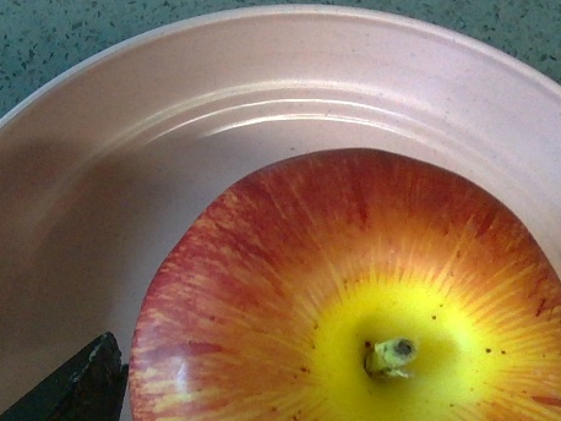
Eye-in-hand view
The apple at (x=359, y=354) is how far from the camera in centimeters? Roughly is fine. about 7 centimetres
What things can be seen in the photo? A red and yellow apple, a pale pink dish, a speckled green surface and a dark gripper tip are in view.
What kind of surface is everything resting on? It looks like a green surface with dark speckles, such as a countertop.
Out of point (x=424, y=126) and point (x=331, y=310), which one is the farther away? point (x=424, y=126)
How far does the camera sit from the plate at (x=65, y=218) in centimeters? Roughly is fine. about 12 centimetres
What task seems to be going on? Picking up or placing a fruit
